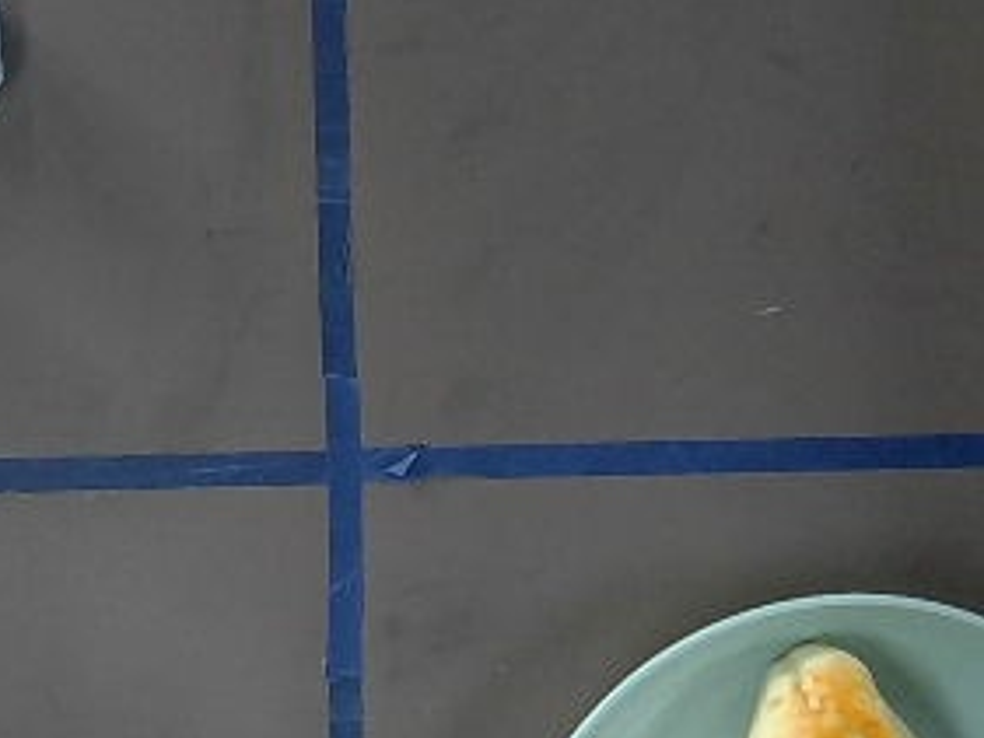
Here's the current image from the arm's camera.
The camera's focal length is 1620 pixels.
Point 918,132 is 0 mm above the work surface.
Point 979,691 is 15 mm above the work surface.
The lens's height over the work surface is 475 mm.
